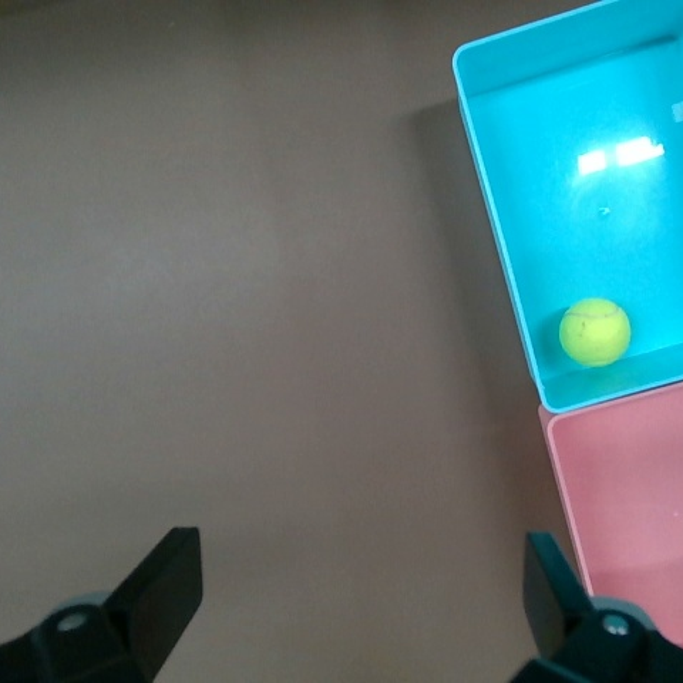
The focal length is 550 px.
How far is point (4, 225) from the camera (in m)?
0.589
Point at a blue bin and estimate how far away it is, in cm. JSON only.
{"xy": [619, 117], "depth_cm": 54.6}
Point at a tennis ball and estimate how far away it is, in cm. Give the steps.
Location: (594, 333)
Opposite edges: (559, 332), (629, 332)
Apparent size = 629 - 559 = 70 px
Physical size ≈ 6.4 cm
Depth = focal length · physical size / apparent size = 550 · 6.4 / 70 = 50.3 cm
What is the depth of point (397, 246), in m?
0.569
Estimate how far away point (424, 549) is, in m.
0.598
